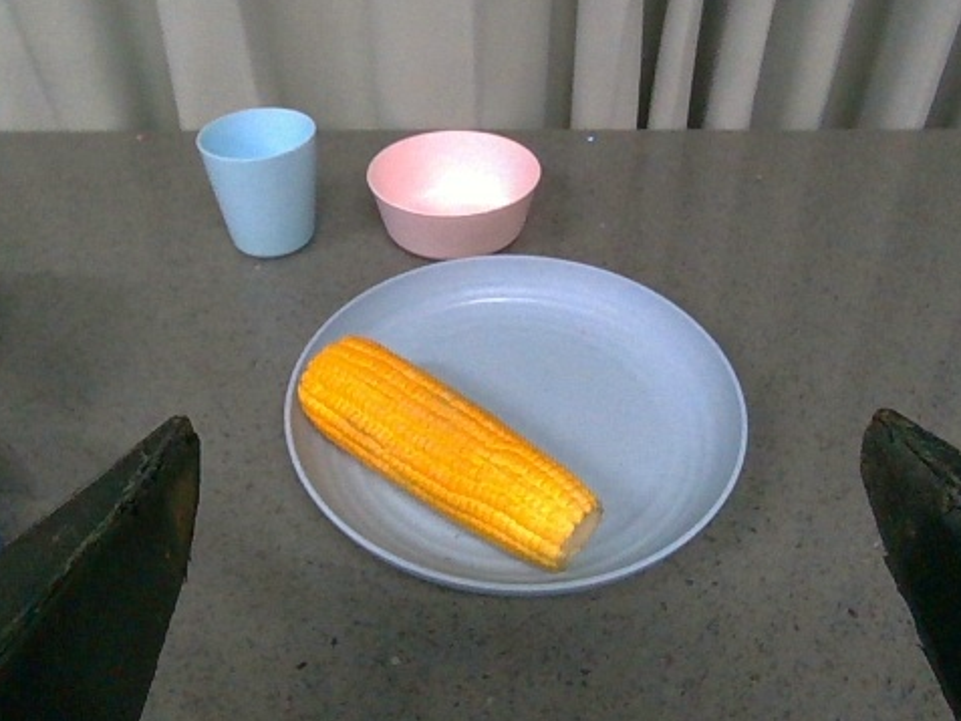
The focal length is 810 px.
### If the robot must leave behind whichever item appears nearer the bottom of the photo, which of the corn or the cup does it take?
the cup

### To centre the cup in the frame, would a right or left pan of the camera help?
left

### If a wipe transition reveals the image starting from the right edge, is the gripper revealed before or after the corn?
before

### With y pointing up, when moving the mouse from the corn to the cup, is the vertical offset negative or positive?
positive

